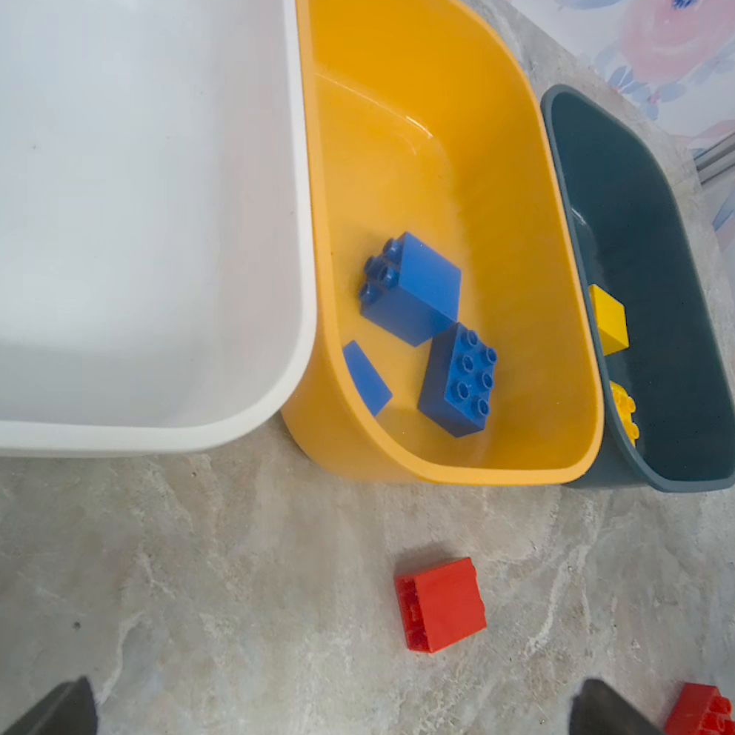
Splitting the image with a vertical line between the blue brick near 410,297 and the yellow lego near 617,338, is the yellow lego near 617,338 in the left or right part? Answer: right
If the yellow lego near 617,338 were knocked directly away from the blue brick near 410,297, would it slide toward the right or left edge of the picture? Answer: right
